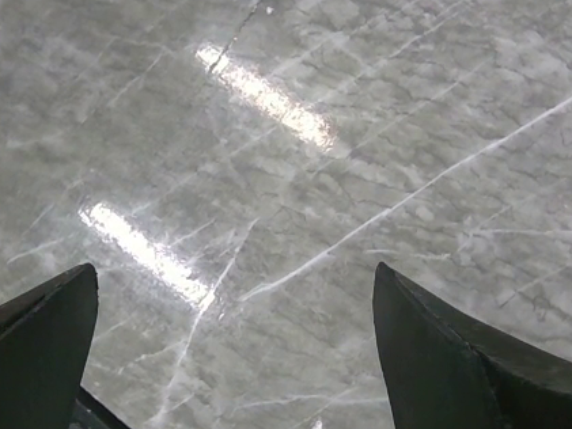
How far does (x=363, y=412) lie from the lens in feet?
0.99

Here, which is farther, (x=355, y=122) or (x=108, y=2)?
(x=108, y=2)

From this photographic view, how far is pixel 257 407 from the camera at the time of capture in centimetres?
30.7

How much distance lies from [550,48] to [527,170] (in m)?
0.07

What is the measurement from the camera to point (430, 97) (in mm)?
307

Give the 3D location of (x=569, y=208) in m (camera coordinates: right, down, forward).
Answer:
(0.152, -0.003, 0.295)

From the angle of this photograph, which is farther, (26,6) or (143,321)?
(26,6)

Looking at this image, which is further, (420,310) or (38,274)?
(38,274)

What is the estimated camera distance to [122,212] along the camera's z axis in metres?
0.32

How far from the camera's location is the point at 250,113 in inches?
12.55

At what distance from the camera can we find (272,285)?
311 mm

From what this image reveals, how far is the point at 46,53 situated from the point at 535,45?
0.30 meters

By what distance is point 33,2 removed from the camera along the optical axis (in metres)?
0.34

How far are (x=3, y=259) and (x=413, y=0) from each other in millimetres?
298

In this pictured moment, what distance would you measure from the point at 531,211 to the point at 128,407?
0.846ft

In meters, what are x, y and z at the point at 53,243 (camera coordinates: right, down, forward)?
(-0.147, 0.019, 0.328)

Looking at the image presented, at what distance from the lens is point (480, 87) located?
0.999 feet

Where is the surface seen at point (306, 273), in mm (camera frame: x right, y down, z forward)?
(11, 34, 309)

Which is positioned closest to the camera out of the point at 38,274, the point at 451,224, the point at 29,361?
the point at 29,361

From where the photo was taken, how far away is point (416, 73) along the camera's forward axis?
309 millimetres

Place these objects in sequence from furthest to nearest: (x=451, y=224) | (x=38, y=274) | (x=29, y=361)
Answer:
1. (x=38, y=274)
2. (x=451, y=224)
3. (x=29, y=361)

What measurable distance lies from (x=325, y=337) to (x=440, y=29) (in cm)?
18.7

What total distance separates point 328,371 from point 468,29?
209 millimetres
